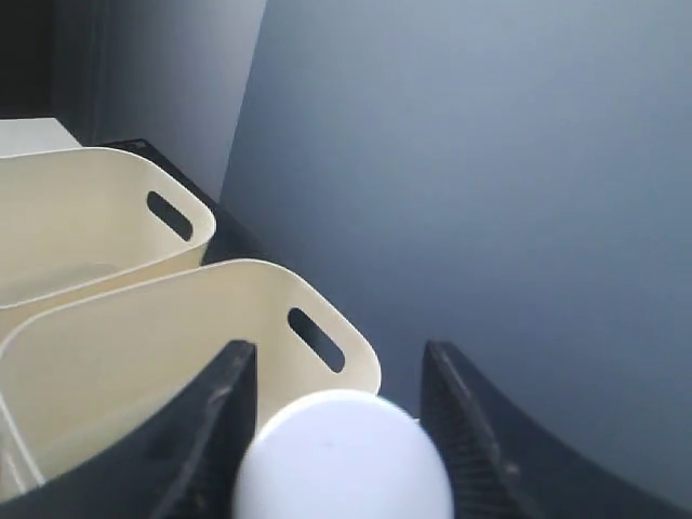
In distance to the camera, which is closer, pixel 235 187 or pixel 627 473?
pixel 627 473

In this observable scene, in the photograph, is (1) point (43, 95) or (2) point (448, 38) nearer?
(2) point (448, 38)

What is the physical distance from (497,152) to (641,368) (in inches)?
11.93

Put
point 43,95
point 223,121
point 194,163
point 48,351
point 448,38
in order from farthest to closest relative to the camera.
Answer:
point 43,95
point 194,163
point 223,121
point 448,38
point 48,351

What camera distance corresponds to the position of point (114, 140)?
1.462m

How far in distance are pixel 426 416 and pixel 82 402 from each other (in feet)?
1.260

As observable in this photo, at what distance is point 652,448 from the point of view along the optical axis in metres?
0.630

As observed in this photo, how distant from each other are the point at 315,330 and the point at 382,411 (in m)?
0.426

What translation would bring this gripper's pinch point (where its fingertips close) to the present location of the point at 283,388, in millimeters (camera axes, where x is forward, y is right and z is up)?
(382, -57, -111)

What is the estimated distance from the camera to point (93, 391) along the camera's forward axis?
421 millimetres

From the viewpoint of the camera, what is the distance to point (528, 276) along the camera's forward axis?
0.687 m

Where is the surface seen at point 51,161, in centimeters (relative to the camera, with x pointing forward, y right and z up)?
(50.6, -27.6, 7.1)

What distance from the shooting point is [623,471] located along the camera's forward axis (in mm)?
659

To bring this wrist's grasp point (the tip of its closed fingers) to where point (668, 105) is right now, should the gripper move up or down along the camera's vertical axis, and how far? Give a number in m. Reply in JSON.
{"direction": "up", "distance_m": 0.166}

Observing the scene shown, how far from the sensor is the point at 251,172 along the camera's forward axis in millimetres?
1056

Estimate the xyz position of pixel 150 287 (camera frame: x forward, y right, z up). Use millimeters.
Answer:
(407, -147, -38)

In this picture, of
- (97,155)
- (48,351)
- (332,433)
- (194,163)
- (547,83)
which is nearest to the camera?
(332,433)

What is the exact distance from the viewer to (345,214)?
2.931 ft

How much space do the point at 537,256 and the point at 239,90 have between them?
0.648 metres

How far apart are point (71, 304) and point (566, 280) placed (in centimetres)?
54.0

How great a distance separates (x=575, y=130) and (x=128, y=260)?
1.727 ft

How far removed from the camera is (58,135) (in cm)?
79.2

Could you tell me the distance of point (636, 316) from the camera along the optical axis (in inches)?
23.98

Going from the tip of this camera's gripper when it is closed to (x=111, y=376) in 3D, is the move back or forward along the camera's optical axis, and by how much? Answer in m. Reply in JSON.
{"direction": "forward", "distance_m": 0.307}

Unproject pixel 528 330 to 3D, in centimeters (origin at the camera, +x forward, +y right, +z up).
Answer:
(70.4, 24.1, -12.2)

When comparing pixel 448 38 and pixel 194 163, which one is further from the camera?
pixel 194 163

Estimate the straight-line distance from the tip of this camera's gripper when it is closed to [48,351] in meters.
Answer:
0.317
